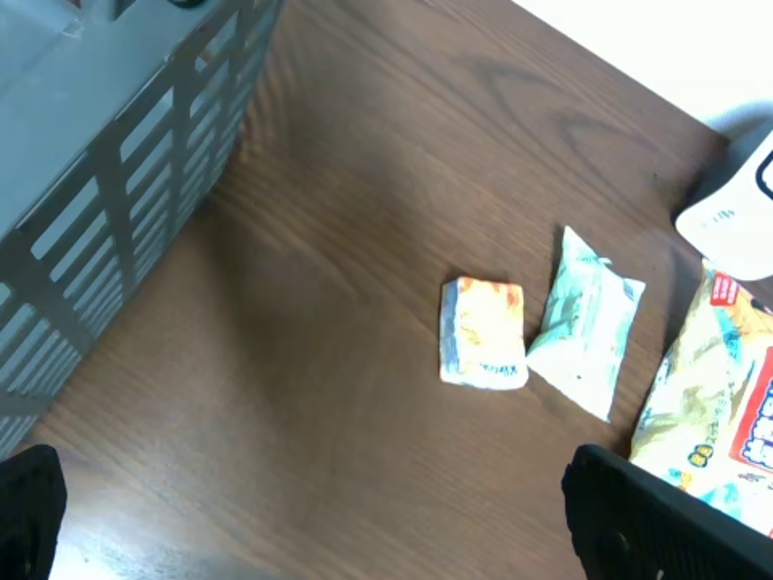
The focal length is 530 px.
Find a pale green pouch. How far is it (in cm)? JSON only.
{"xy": [575, 353], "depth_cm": 36.3}
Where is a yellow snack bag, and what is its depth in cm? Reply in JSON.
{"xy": [727, 440], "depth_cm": 34.7}
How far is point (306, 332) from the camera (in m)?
0.36
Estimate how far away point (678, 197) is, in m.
0.47
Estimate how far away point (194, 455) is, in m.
0.33
